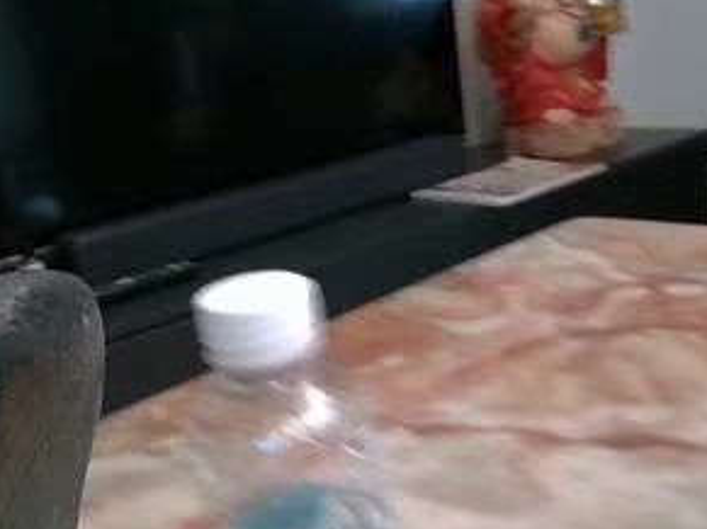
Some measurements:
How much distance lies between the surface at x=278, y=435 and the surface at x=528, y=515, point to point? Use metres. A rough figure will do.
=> 0.17 metres
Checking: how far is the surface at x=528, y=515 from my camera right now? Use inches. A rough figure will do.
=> Roughly 15 inches from the viewpoint.
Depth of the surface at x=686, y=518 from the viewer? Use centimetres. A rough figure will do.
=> Close to 36 centimetres.
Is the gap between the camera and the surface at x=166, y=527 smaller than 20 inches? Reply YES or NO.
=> YES
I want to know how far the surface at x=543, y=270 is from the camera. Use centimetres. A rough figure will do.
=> Close to 68 centimetres.
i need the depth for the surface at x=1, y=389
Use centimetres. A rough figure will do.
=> I'd say 7 centimetres.
